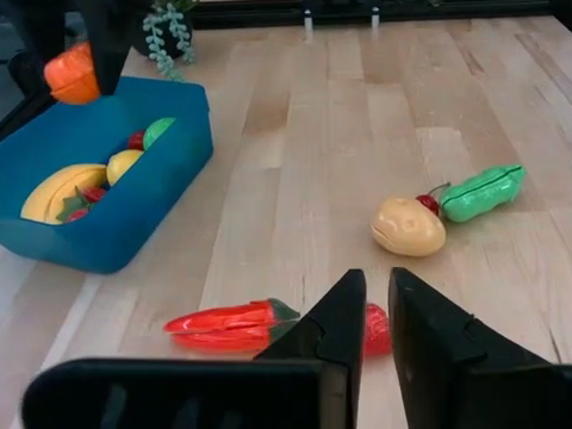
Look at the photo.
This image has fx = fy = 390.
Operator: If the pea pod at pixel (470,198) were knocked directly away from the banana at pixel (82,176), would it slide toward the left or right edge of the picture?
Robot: right
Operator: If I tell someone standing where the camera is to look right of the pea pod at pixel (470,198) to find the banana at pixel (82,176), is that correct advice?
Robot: no
